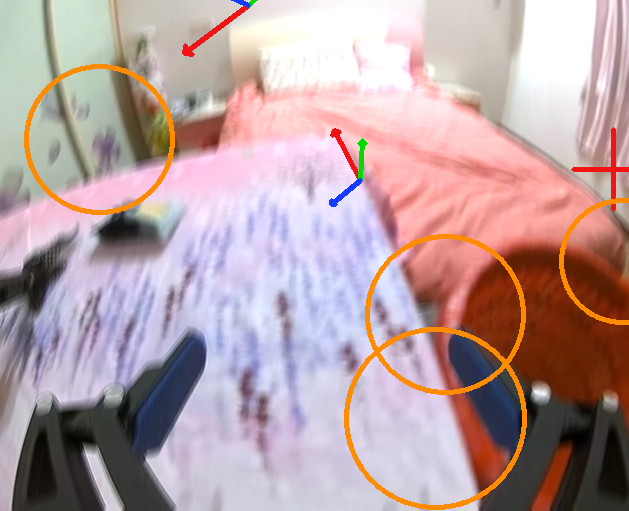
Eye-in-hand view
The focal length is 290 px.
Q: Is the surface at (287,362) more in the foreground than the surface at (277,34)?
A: Yes
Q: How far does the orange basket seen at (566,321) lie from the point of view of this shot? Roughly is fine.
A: It's roughly 26 cm from the lens.
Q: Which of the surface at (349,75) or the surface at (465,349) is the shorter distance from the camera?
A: The surface at (465,349) is closer.
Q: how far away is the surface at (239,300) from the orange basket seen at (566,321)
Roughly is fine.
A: roughly 38 cm
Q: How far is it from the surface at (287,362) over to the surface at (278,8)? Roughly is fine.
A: Approximately 226 cm.
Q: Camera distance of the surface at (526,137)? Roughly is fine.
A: About 206 cm.
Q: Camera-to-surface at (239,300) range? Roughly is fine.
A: Its depth is about 22 cm.
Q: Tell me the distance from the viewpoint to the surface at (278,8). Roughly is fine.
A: Roughly 150 cm from the viewpoint.
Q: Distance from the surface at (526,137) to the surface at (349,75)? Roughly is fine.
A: Estimated: 180 cm.
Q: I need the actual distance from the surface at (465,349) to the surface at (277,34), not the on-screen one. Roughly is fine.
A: Estimated: 219 cm.
